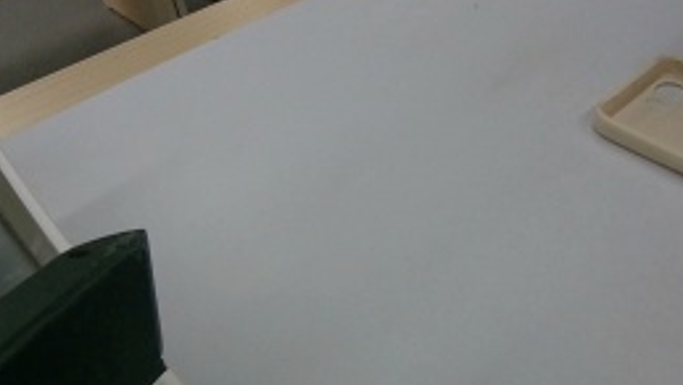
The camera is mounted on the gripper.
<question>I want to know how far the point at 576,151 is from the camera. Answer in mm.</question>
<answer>292mm</answer>
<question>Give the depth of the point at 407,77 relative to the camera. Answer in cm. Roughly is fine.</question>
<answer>36cm</answer>
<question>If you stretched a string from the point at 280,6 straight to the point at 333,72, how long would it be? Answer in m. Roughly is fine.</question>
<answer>0.16m</answer>
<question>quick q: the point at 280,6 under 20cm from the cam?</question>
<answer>no</answer>
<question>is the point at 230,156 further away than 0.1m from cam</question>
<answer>yes</answer>
